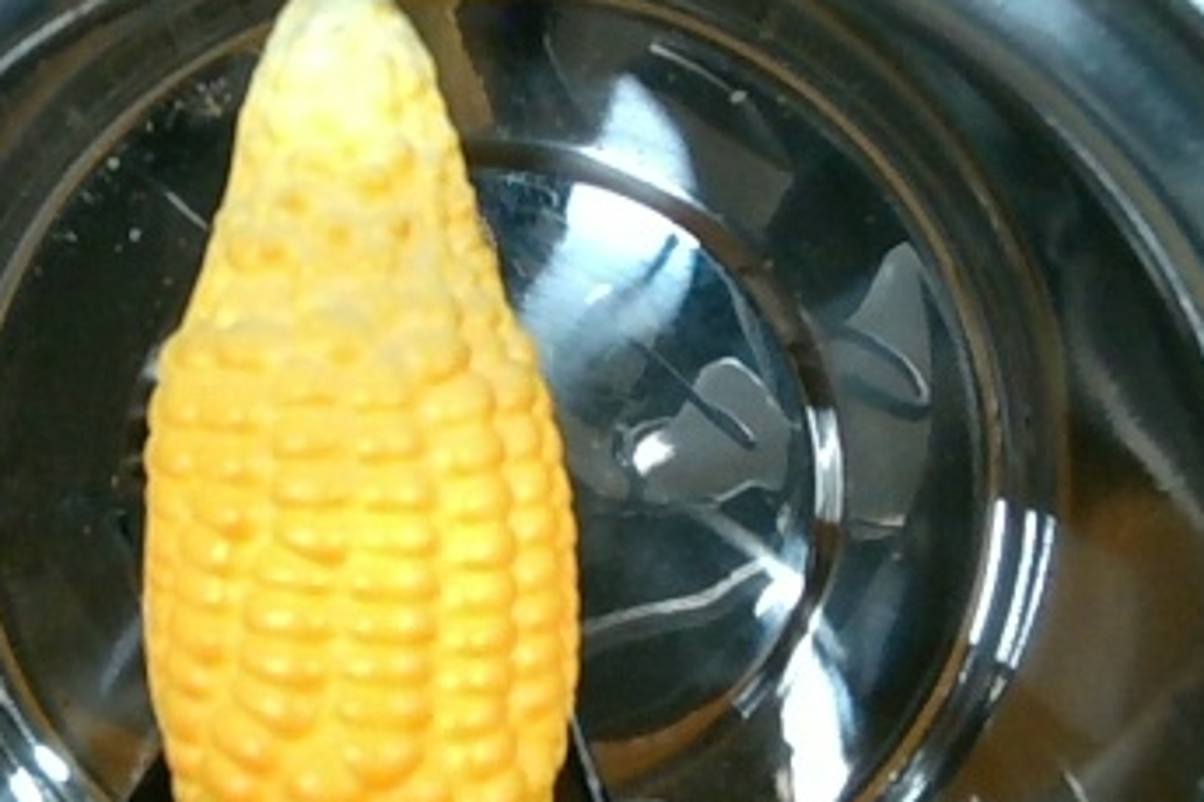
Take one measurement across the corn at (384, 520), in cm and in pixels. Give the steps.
Physical size ≈ 3.9 cm
Endpoints: (148, 520), (572, 520)
Apparent size = 572 - 148 = 424 px
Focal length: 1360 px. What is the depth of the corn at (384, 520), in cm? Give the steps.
Depth = focal length · physical size / apparent size = 1360 · 3.9 / 424 = 12.5 cm
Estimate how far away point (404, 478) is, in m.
0.119
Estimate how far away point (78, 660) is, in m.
0.236
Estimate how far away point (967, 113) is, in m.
0.179
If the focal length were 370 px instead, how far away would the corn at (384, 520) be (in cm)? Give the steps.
Depth = focal length · physical size / apparent size = 370 · 3.9 / 424 = 3.4 cm
